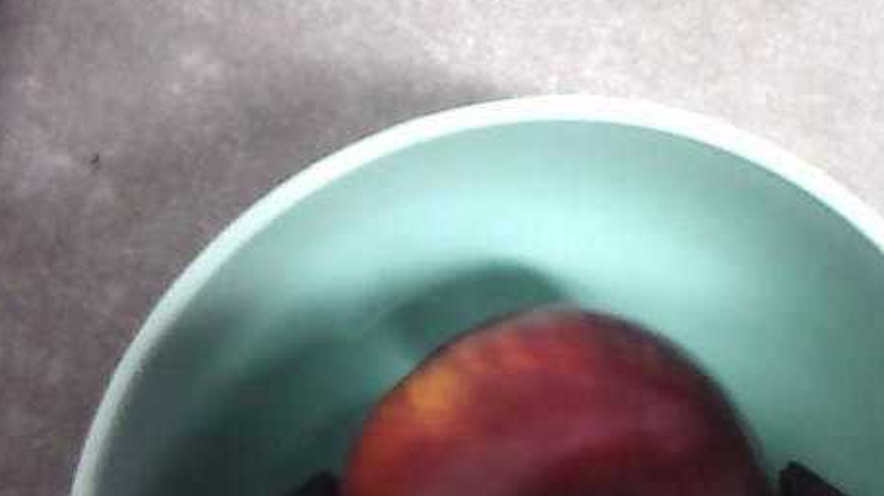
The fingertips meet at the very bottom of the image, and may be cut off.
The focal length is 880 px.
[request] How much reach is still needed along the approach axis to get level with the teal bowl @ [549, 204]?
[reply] Roughly 2.8 centimetres ahead of the tips.
